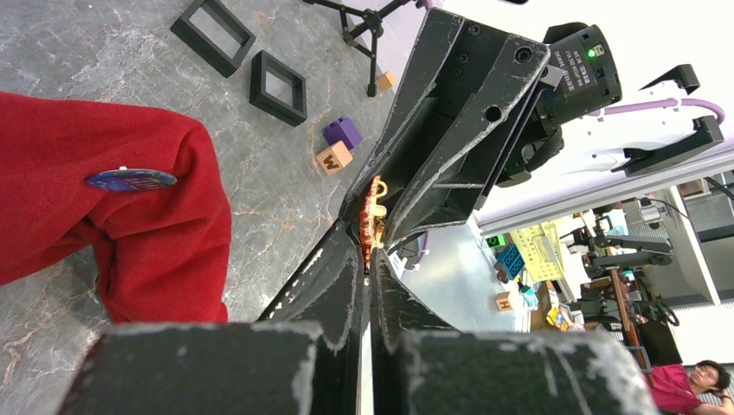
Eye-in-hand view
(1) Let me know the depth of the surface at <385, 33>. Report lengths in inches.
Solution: 27.9in
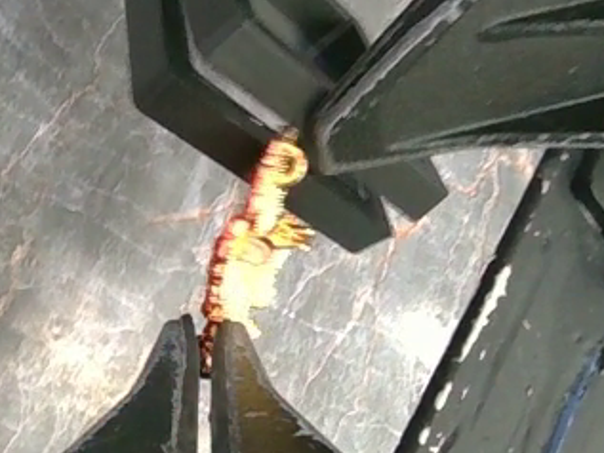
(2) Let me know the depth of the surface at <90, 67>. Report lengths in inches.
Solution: 9.1in
